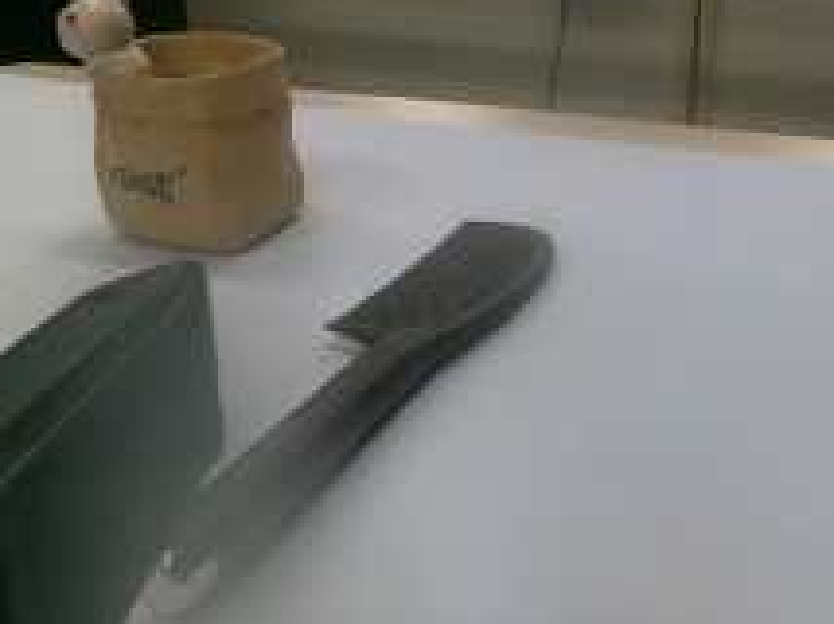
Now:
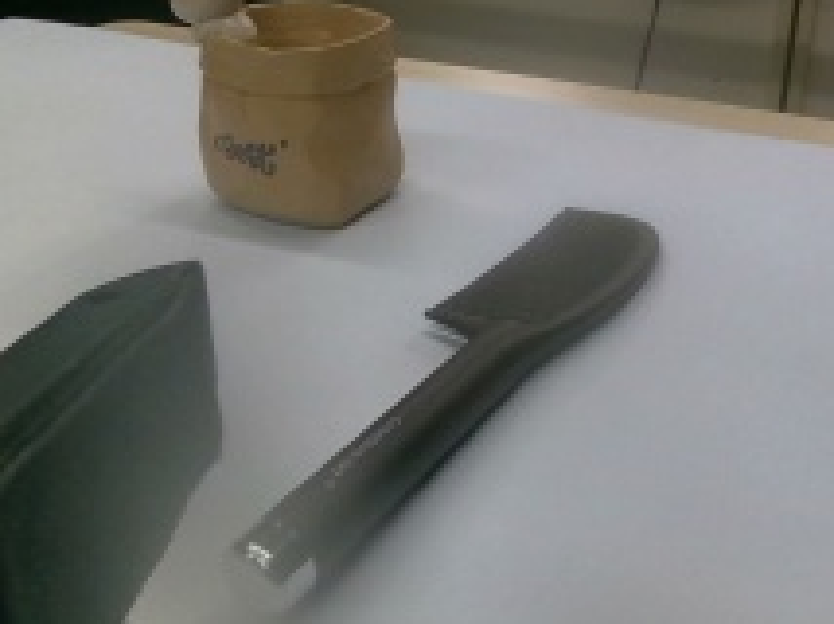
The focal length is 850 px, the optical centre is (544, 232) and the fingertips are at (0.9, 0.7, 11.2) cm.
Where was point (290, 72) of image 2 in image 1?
[184, 100]
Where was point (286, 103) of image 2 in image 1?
[182, 131]
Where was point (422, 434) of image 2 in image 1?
[324, 436]
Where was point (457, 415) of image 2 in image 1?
[359, 416]
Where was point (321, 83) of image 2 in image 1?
[216, 111]
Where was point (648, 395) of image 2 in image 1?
[544, 388]
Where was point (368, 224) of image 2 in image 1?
[271, 246]
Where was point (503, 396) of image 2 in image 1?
[403, 397]
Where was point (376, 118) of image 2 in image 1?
[273, 143]
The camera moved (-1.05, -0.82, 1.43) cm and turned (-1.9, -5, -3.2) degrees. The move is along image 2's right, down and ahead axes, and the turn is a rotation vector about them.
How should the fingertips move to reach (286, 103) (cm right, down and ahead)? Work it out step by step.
Match in image 1: (182, 131)
Lens distortion: small
Without the rotation = (182, 131) rotated by (1.9, 5, 3.2) degrees = (272, 88)
Parallax in y = 88 − 103 = -15 px
Pixels from centre = 88 − 232 = -144 px
Depth = (focal length × move down − pixels from centre × move ahead) ÷ parallax = (850 × (-0.82) − (-144) × 1.43) ÷ (-15) = (-697 − (-205.92)) ÷ (-15) = -491.08 ÷ (-15) = 32.7 cm
Right of the camera = (x − centre x) × depth ÷ focal length = (286 − 544) × 32.7 ÷ 850 = -9.9 cm
Down from the camera = (y − centre y) × depth ÷ focal length = (103 − 232) × 32.7 ÷ 850 = -5.0 cm
Offset = (right, down, depth) − fingertips = (-9.9, -5.0, 32.7) − (0.9, 0.7, 11.2) = (-10.8, -5.7, 21.5) cm
Between the fingers? no
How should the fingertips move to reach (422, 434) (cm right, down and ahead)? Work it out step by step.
Match in image 1: (324, 436)
Lens distortion: small
Without the rotation = (324, 436) rotated by (1.9, 5, 3.2) degrees = (393, 393)
Parallax in y = 393 − 434 = -41 px
Pixels from centre = 393 − 232 = 161 px
Depth = (focal length × move down − pixels from centre × move ahead) ÷ parallax = (850 × (-0.82) − 161 × 1.43) ÷ (-41) = (-697 − 230.23) ÷ (-41) = -927.23 ÷ (-41) = 22.6 cm
Right of the camera = (x − centre x) × depth ÷ focal length = (422 − 544) × 22.6 ÷ 850 = -3.2 cm
Down from the camera = (y − centre y) × depth ÷ focal length = (434 − 232) × 22.6 ÷ 850 = 5.4 cm
Offset = (right, down, depth) − fingertips = (-3.2, 5.4, 22.6) − (0.9, 0.7, 11.2) = (-4.1, 4.7, 11.4) cm
Between the fingers? no
